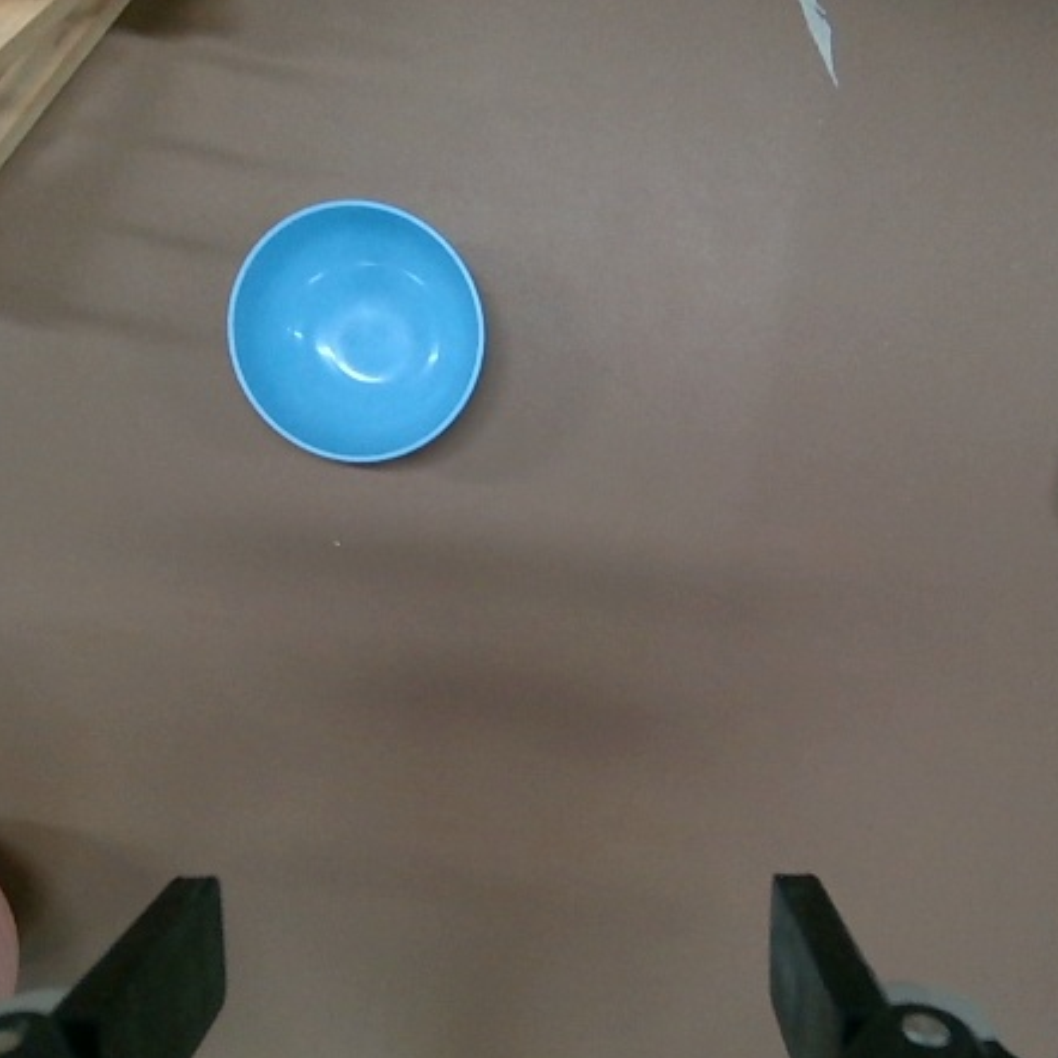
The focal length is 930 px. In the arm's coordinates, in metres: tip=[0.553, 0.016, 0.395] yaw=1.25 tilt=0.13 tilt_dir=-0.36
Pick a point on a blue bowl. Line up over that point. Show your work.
Blue bowl: at (355, 329)
Going straight down, the gripper lands at: (544, 503)
Offset right in the picture ≈ -0.104 m
Offset up in the picture ≈ 0.104 m
Picture right, in the arm's axes = (cos(yaw), sin(yaw)) = (cos(1.25), sin(1.25)) = (0.315, 0.949)
Picture up, in the arm's axes = (-sin(yaw), cos(yaw)) = (-0.949, 0.315)
Move = offset right × picture right + offset up × picture up = -0.104 × (0.315, 0.949) + 0.104 × (-0.949, 0.315) = (-0.131, -0.066) m
New position = tip + move = (0.553, 0.016) + (-0.131, -0.066) = (0.422, -0.050) m
Distance to move = √((-0.131)² + (-0.066)²) = 0.147 m
Lined up already (within 0.02 m)? 0.147 ≥ 0.02, so no
